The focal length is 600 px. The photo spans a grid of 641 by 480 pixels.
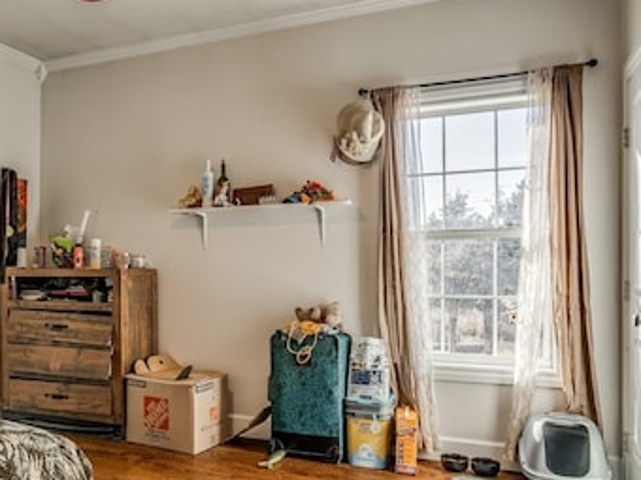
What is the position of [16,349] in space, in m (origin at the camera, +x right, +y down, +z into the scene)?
(-2.13, 0.77, 3.90)

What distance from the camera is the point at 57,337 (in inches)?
151

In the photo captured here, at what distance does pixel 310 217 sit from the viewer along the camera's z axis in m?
3.89

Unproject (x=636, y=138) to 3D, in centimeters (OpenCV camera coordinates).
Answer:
(146, -47, 319)

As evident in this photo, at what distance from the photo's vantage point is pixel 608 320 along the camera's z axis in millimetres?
3426

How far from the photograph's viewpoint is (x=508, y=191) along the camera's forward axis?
368cm

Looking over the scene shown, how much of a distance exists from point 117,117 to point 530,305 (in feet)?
9.98

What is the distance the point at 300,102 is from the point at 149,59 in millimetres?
1233

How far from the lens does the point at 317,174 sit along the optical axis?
389 centimetres

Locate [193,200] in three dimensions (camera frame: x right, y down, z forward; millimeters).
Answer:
(-863, -263, 3981)

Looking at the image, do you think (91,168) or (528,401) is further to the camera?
(91,168)

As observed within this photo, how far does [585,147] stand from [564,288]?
2.48ft

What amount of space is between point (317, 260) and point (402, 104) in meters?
1.05

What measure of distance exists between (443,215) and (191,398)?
1.87 m

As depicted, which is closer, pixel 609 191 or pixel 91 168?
pixel 609 191

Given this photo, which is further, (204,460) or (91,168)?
(91,168)

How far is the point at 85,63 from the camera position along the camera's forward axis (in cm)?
443

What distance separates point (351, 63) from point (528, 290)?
171cm

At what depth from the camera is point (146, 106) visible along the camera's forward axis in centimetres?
430

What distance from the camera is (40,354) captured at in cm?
385

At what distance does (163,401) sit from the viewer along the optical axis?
3.61 metres
